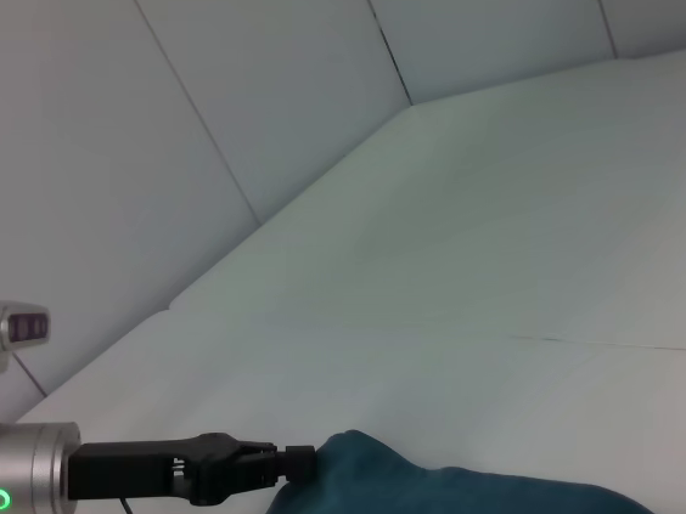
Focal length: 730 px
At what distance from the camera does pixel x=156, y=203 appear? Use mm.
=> 1008 millimetres.
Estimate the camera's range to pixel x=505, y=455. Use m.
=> 0.45 metres.
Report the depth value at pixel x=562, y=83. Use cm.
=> 101 centimetres.
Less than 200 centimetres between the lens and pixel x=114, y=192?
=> Yes.
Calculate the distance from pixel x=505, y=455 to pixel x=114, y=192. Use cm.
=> 69 centimetres.
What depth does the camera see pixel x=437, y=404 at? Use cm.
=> 52 centimetres.
